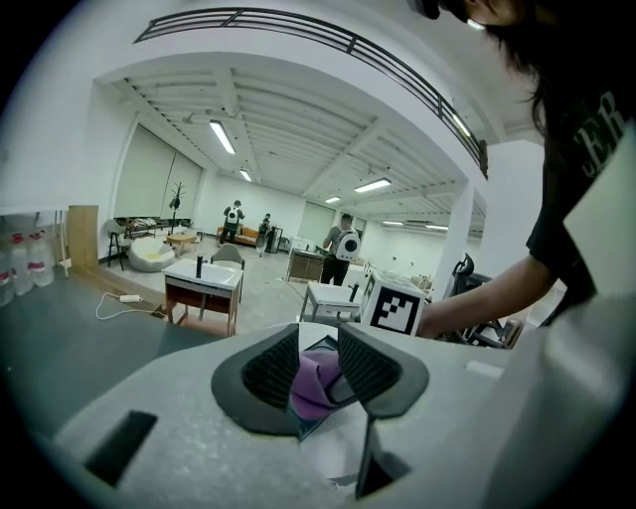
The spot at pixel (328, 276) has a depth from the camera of 7.9 ft.
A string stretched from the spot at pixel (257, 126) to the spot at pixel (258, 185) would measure 8.4 ft.
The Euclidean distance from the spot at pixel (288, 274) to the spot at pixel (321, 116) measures 10.4 ft.
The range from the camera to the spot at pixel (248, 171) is 14.1 ft.
